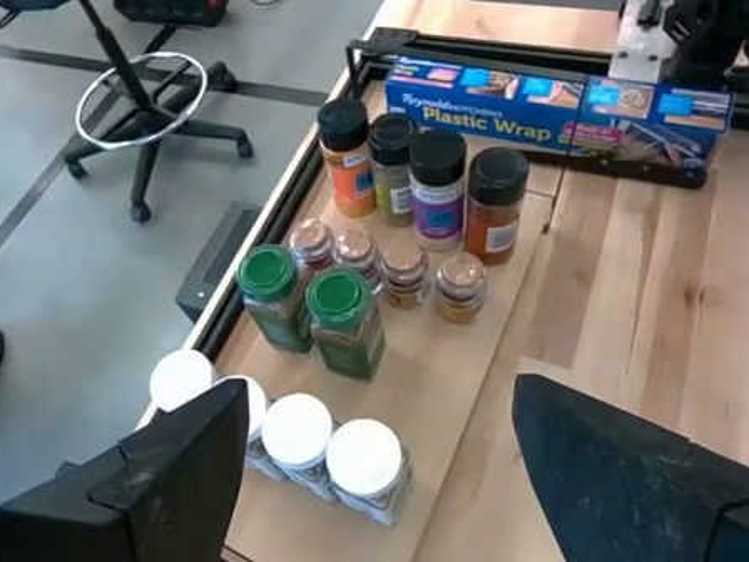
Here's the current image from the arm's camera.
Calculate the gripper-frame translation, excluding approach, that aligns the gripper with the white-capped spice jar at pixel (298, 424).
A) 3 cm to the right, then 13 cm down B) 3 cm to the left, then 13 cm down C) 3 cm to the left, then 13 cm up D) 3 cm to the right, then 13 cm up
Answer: B
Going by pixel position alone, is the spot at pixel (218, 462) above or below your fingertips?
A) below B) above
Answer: A
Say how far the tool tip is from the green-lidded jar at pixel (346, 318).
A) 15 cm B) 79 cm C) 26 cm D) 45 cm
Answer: C
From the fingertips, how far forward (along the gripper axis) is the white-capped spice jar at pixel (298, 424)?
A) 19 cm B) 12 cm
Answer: A
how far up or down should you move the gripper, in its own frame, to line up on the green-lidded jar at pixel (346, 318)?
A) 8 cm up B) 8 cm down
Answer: B
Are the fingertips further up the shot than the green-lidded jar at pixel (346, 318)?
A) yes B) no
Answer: B
